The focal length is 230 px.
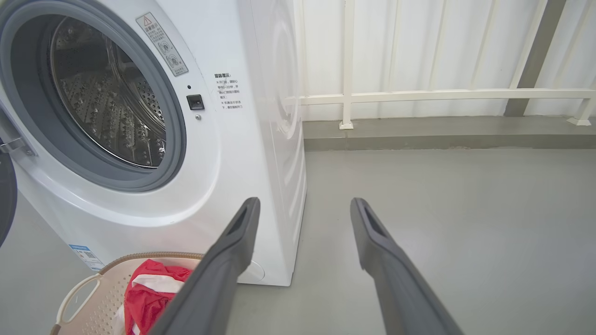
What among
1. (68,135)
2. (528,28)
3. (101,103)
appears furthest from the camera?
(528,28)

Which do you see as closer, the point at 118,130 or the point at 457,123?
the point at 118,130

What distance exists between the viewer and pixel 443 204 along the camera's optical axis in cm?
79.8

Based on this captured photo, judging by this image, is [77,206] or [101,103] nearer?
[77,206]

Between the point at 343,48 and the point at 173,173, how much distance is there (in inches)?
40.99

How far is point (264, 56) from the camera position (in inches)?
13.64

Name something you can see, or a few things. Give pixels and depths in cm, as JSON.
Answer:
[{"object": "white railing", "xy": [442, 95], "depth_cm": 112.8}, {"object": "pale wall", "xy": [419, 42], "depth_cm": 103.9}]

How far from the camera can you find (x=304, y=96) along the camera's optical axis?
125.9 cm

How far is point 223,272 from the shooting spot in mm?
69

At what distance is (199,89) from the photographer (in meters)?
0.332

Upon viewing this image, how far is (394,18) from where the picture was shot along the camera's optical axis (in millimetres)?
1011

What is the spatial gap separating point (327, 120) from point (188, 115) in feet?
3.626

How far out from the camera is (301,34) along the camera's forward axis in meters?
1.083

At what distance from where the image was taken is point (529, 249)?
0.601 m

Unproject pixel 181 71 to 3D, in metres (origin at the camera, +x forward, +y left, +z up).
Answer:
(0.321, 0.163, 0.161)

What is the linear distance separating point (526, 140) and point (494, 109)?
0.842ft

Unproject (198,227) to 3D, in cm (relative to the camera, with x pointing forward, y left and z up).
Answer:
(47.3, 20.4, -8.8)

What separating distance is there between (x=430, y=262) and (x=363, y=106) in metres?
0.972
